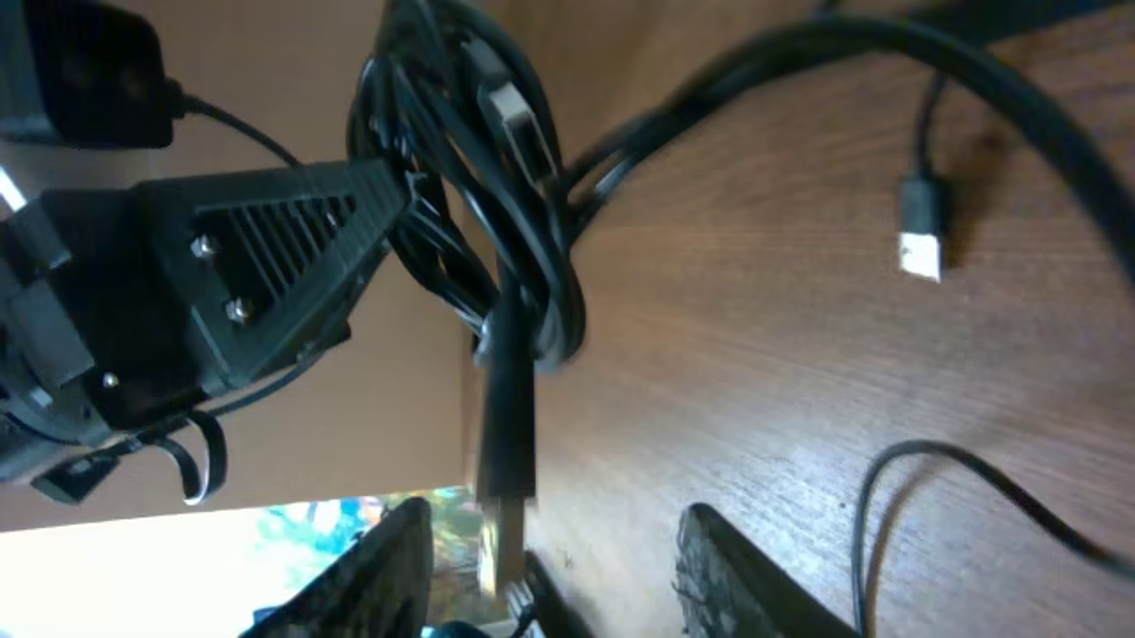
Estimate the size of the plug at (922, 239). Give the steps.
Real size ≈ 3.2 cm
Endpoints: (921, 276), (925, 172)
Apparent size = sqrt((925 - 921)^2 + (276 - 172)^2) = 104 px
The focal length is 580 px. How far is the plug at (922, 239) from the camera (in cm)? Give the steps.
Depth = focal length * real size / apparent size = 580 * 3.2 / 104 = 17.8 cm
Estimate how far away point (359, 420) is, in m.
0.847
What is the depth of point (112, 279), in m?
0.161
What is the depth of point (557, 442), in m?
0.493
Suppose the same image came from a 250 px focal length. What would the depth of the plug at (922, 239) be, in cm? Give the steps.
Depth = focal length * real size / apparent size = 250 * 3.2 / 104 = 7.7 cm
